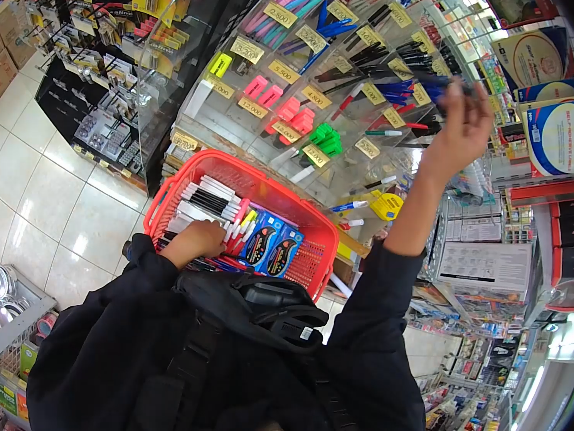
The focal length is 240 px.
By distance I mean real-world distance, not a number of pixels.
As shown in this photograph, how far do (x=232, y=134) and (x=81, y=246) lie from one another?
3.683 feet

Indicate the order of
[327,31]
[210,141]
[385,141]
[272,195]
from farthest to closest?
[272,195] > [385,141] > [210,141] > [327,31]

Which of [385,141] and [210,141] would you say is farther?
[385,141]

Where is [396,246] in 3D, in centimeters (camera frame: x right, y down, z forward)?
(16.2, 4.4, 32.1)

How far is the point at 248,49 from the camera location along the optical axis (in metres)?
0.313

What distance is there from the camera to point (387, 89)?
382mm

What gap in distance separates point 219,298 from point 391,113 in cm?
43.6

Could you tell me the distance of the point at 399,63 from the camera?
33.7cm

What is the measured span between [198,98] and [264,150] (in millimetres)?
194

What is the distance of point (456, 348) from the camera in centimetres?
385.9

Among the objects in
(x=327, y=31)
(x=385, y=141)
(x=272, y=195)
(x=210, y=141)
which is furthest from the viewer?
(x=272, y=195)

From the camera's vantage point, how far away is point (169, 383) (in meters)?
0.147

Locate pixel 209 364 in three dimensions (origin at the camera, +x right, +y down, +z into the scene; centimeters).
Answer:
(-7.5, 15.3, 20.0)

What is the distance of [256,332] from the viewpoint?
0.958 ft

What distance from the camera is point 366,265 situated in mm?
381

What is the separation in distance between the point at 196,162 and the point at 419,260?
415 mm

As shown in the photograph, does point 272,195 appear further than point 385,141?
Yes

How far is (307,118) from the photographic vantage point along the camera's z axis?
16.02 inches

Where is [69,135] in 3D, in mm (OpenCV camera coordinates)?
(-1011, -389, 724)

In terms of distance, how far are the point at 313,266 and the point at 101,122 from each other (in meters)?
1.196

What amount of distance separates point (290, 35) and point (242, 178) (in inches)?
14.31

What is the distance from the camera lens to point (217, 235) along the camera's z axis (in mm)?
445
